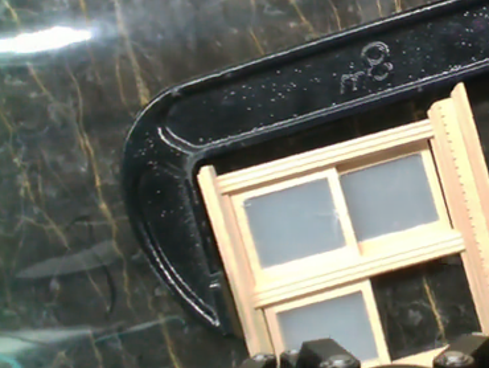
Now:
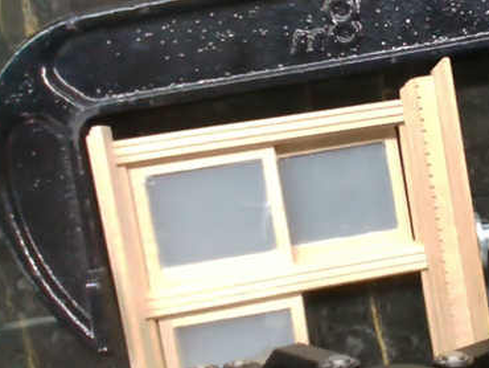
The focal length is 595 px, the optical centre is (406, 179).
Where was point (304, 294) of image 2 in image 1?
[371, 279]
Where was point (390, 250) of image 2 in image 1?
[434, 238]
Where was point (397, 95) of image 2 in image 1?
[426, 116]
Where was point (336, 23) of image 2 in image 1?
[372, 66]
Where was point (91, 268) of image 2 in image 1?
[212, 272]
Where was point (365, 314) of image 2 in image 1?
[420, 291]
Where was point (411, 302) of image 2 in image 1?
[456, 278]
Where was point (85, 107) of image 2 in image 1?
[193, 153]
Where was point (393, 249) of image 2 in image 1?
[436, 237]
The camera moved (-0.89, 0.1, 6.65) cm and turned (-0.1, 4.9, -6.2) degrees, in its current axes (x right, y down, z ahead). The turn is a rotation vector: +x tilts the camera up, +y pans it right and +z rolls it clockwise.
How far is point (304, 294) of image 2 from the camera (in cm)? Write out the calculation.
Same point in image 1: (371, 279)
Lens distortion: small
Without the rotation = (371, 279) rotated by (0.1, -4.9, 6.2) degrees = (309, 272)
Parallax in y = 272 - 294 = -22 px
Pixels from centre = 272 - 179 = 93 px
Depth = (focal length * move down - pixels from centre * move ahead) / parallax = (595 * 0.1 - 93 * 6.65) / (-22) = (59.5 - 618.45) / (-22) = -558.95 / (-22) = 25.4 cm
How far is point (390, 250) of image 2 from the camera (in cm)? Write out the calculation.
Same point in image 1: (434, 238)
Lens distortion: small
Without the rotation = (434, 238) rotated by (0.1, -4.9, 6.2) degrees = (377, 237)
Parallax in x = 377 - 390 = -13 px
Pixels from centre = 377 - 406 = -29 px
Depth = (focal length * move right - pixels from centre * move ahead) / parallax = (595 * (-0.89) - (-29) * 6.65) / (-13) = (-529.55 - (-192.85)) / (-13) = -336.7 / (-13) = 25.9 cm
